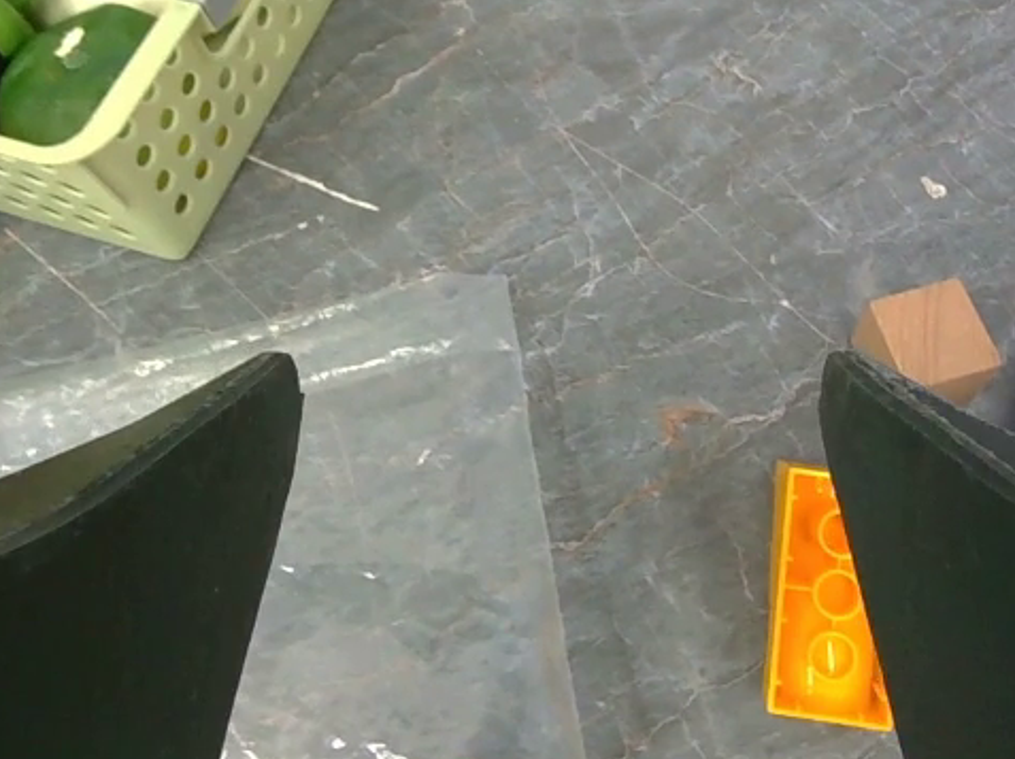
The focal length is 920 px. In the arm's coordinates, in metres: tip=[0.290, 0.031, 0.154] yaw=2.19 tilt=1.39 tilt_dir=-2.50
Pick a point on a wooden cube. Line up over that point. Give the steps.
Wooden cube: pixel (920, 332)
Where the gripper would land: (606, 551)
Offset right in the picture ≈ 0.094 m
Offset up in the picture ≈ 0.055 m
Picture right, in the arm's axes = (cos(yaw), sin(yaw)) = (cos(2.19), sin(2.19)) = (-0.580, 0.814)
Picture up, in the arm's axes = (-sin(yaw), cos(yaw)) = (-0.814, -0.580)
Move = offset right · picture right + offset up · picture up = 0.094 · (-0.580, 0.814) + 0.055 · (-0.814, -0.580) = (-0.099, 0.045) m
New position = tip + move = (0.290, 0.031) + (-0.099, 0.045) = (0.191, 0.076) m
Distance to move = √((-0.099)² + 0.045²) = 0.109 m
Already lined up (within 0.02 m)? 0.109 ≥ 0.02, so no
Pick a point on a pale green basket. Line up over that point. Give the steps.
Pale green basket: pixel (124, 188)
Where the gripper would land: (606, 551)
Offset right in the picture ≈ -0.144 m
Offset up in the picture ≈ 0.099 m
Picture right, in the arm's axes = (cos(yaw), sin(yaw)) = (cos(2.19), sin(2.19)) = (-0.580, 0.814)
Picture up, in the arm's axes = (-sin(yaw), cos(yaw)) = (-0.814, -0.580)
Move = offset right · picture right + offset up · picture up = -0.144 · (-0.580, 0.814) + 0.099 · (-0.814, -0.580) = (0.003, -0.175) m
New position = tip + move = (0.290, 0.031) + (0.003, -0.175) = (0.293, -0.144) m
Distance to move = √(0.003² + (-0.175)²) = 0.175 m
Already lined up (within 0.02 m)? 0.175 ≥ 0.02, so no
